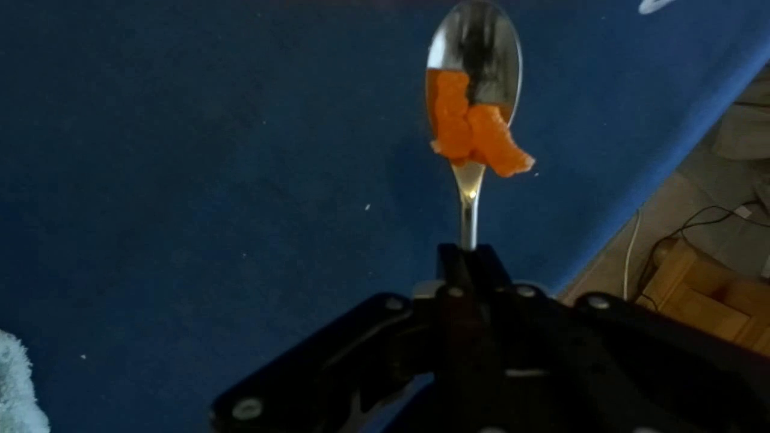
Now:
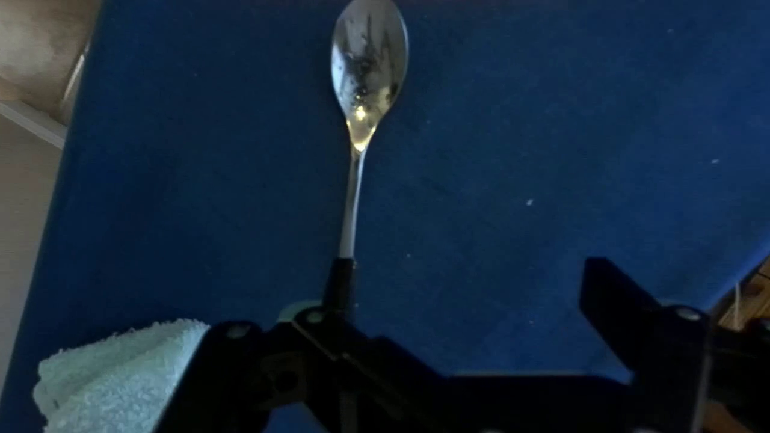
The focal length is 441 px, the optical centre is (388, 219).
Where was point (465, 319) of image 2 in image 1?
[306, 324]
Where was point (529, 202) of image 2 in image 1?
[367, 206]
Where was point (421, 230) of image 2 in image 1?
[259, 231]
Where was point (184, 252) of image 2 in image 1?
out of view
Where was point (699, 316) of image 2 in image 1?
on the gripper
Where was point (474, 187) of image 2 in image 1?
[312, 190]
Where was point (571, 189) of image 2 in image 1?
[407, 195]
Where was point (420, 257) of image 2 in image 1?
[259, 260]
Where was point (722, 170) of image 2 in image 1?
[541, 183]
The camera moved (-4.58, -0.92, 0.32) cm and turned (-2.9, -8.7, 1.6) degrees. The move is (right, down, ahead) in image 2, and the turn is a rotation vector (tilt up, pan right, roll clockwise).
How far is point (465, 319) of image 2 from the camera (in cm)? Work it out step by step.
Same point in image 1: (306, 324)
Lens distortion: small
Without the rotation = (306, 324) rotated by (2.9, 8.7, -1.6) degrees = (377, 300)
Shift in x = 377 − 465 = -88 px
Pixels from centre = 377 − 388 = -11 px
Depth = (focal length × move right − pixels from centre × move ahead) ÷ shift = (441 × (-4.58) − (-11) × 0.32) ÷ (-88) = (-2019.78 − (-3.52)) ÷ (-88) = -2016.26 ÷ (-88) = 22.9 cm
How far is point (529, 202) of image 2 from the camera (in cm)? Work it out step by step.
Same point in image 1: (367, 206)
Lens distortion: small
Without the rotation = (367, 206) rotated by (2.9, 8.7, -1.6) degrees = (434, 183)
Shift in x = 434 − 529 = -95 px
Pixels from centre = 434 − 388 = 46 px
Depth = (focal length × move right − pixels from centre × move ahead) ÷ shift = (441 × (-4.58) − 46 × 0.32) ÷ (-95) = (-2019.78 − 14.72) ÷ (-95) = -2034.5 ÷ (-95) = 21.4 cm
